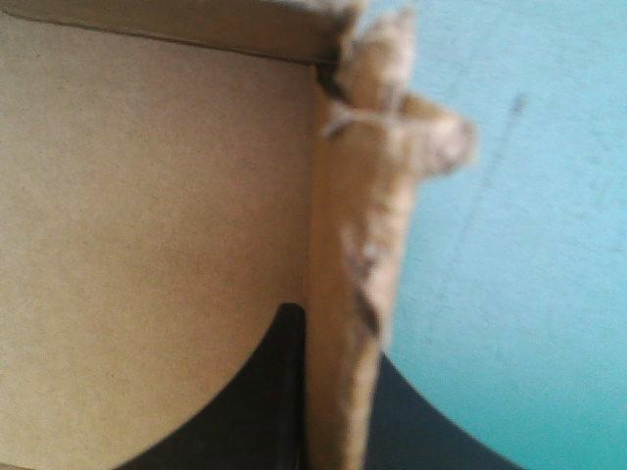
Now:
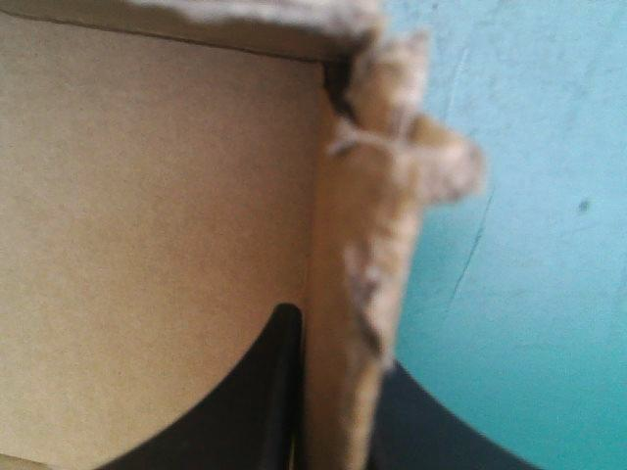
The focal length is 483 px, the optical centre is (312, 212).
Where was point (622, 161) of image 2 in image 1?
[477, 127]
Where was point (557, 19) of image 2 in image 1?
[443, 18]
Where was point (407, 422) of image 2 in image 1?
on the gripper
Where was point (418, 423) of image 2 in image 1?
on the gripper
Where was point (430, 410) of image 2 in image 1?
on the gripper
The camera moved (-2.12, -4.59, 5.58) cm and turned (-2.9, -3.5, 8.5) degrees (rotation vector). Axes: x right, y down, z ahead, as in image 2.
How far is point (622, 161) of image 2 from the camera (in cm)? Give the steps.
In image 1: (477, 127)
Lens distortion: small
With the camera's turn undone = (477, 127) rotated by (2.9, 3.5, -8.5) degrees = (496, 73)
Shift in x = 496 - 622 = -126 px
Pixels from centre = 496 - 312 = 184 px
Depth = (focal length × move right - pixels from centre × move ahead) / shift = (483 × (-2.12) - 184 × 5.58) / (-126) = (-1023.96 - 1026.72) / (-126) = -2050.68 / (-126) = 16.3 cm
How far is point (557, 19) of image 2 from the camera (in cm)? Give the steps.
In image 1: (443, 18)
Lens distortion: small
With the camera's turn undone = (443, 18) rotated by (2.9, 3.5, -8.5) degrees = (445, -35)
Shift in x = 445 - 557 = -112 px
Pixels from centre = 445 - 312 = 133 px
Depth = (focal length × move right - pixels from centre × move ahead) / shift = (483 × (-2.12) - 133 × 5.58) / (-112) = (-1023.96 - 742.14) / (-112) = -1766.1 / (-112) = 15.8 cm
